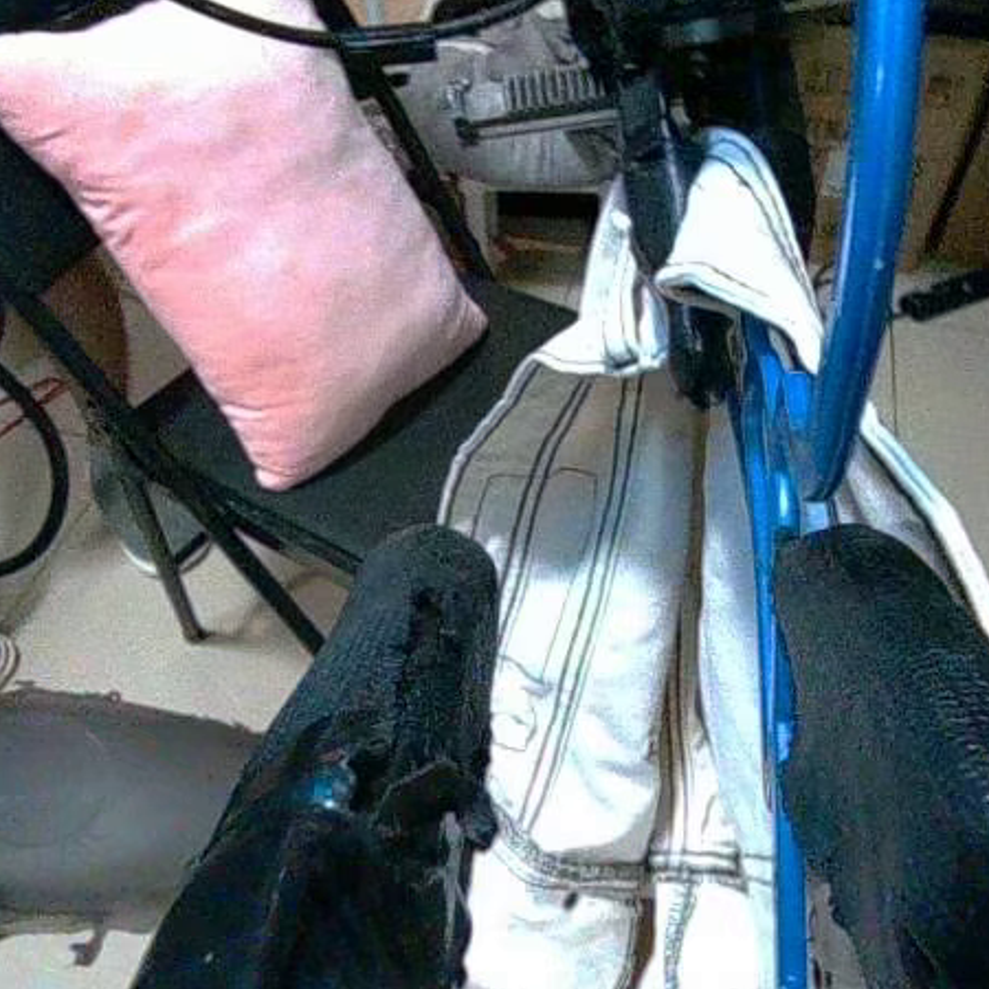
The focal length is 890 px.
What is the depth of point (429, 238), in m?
0.808
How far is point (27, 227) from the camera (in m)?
0.688
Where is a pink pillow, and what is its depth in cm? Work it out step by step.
Location: (207, 231)
Endpoints: (120, 264), (349, 90)
Size in pixels = √((349 - 120)² + (264 - 90)²) = 288 px
Actual size ≈ 23.2 cm
Depth = focal length · actual size / size in pixels = 890 · 23.2 / 288 = 71.7 cm
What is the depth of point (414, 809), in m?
0.066
